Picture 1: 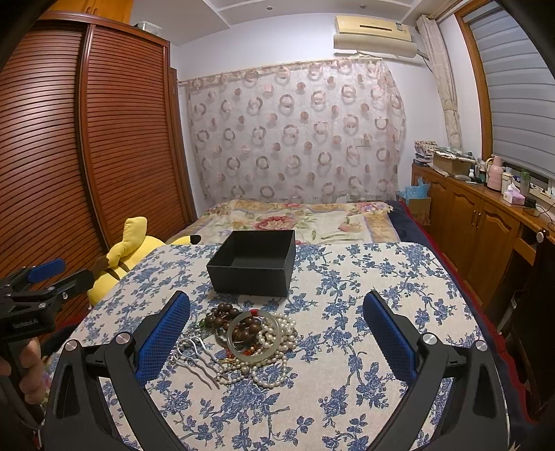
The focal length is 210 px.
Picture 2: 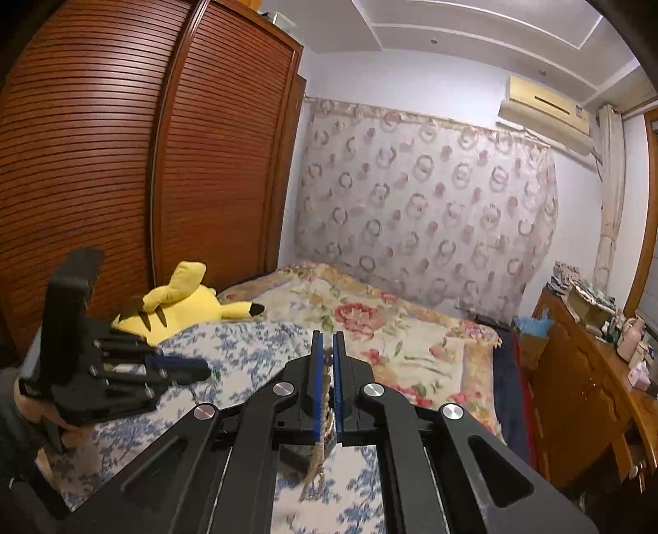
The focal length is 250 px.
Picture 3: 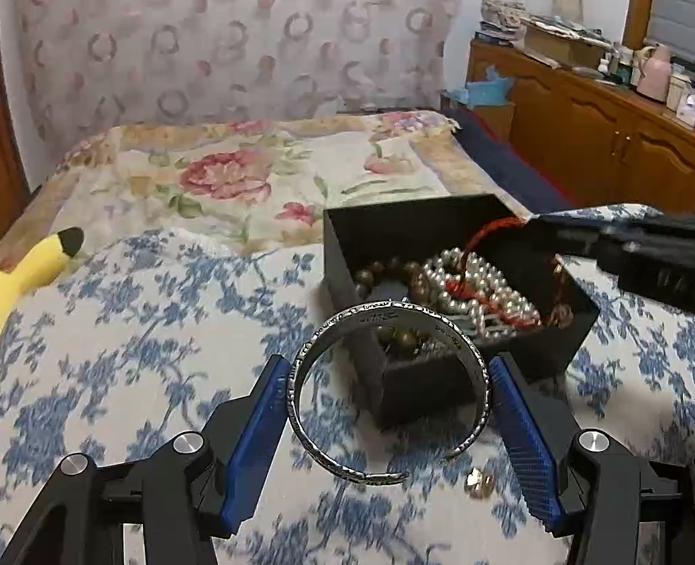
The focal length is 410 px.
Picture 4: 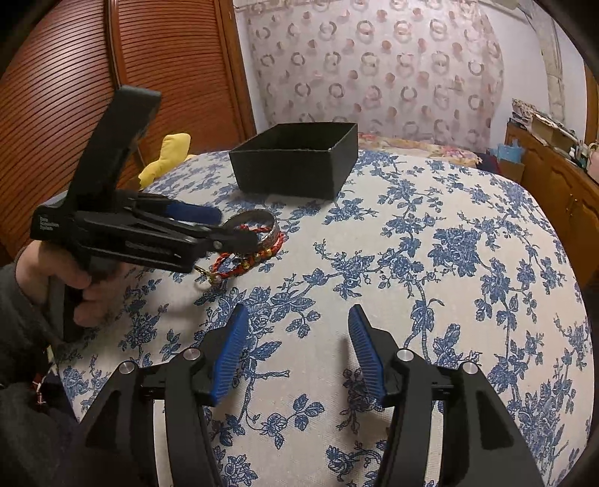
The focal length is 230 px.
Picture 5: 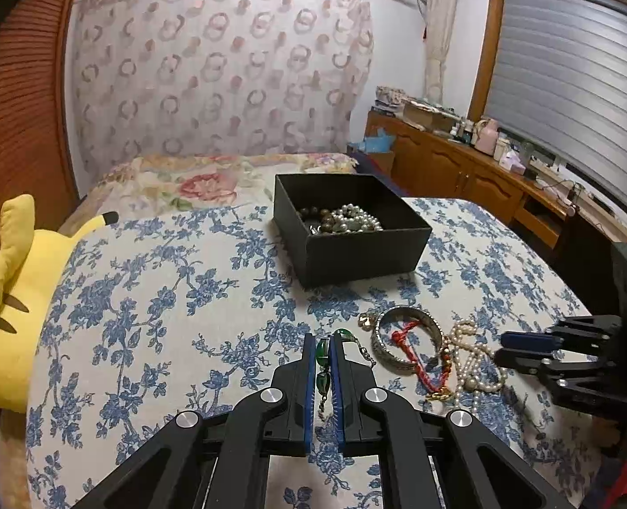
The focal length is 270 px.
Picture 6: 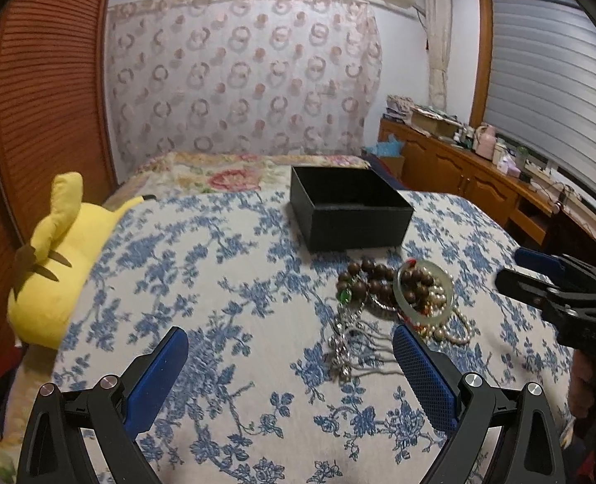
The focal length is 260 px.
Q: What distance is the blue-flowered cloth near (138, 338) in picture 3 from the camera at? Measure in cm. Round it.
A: Approximately 25 centimetres.
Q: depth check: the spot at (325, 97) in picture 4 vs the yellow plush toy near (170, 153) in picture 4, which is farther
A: Farther: the spot at (325, 97) in picture 4
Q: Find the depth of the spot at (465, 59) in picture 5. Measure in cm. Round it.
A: The camera is 147 centimetres from the spot at (465, 59) in picture 5.
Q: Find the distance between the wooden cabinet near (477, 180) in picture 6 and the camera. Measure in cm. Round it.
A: Around 124 centimetres.
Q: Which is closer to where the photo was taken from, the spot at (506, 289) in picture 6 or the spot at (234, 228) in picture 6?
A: Looks like the spot at (506, 289) in picture 6.
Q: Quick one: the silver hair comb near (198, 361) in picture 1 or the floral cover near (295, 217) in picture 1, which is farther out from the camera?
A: Farther: the floral cover
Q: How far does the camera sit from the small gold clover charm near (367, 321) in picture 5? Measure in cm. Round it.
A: Roughly 22 centimetres from the viewpoint.
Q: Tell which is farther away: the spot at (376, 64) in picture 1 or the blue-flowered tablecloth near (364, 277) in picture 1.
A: the spot at (376, 64) in picture 1
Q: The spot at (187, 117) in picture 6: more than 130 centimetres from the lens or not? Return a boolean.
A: true
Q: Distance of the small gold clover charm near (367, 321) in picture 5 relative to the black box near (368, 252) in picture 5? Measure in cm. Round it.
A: It's about 6 centimetres.
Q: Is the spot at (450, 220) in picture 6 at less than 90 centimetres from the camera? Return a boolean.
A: true
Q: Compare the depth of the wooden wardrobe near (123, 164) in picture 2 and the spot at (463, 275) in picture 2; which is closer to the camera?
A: Should be the wooden wardrobe near (123, 164) in picture 2.
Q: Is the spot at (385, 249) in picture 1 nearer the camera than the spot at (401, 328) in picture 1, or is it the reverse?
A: I'd say the spot at (401, 328) in picture 1.
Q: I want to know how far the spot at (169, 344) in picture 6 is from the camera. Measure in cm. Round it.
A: That's 9 centimetres.
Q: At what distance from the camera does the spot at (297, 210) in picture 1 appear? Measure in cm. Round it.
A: Roughly 149 centimetres from the viewpoint.
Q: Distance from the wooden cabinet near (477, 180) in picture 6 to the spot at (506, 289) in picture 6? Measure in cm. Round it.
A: Close to 151 centimetres.
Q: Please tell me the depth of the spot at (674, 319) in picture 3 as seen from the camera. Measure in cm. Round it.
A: Around 26 centimetres.
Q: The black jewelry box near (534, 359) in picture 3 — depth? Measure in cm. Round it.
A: That's 20 centimetres.
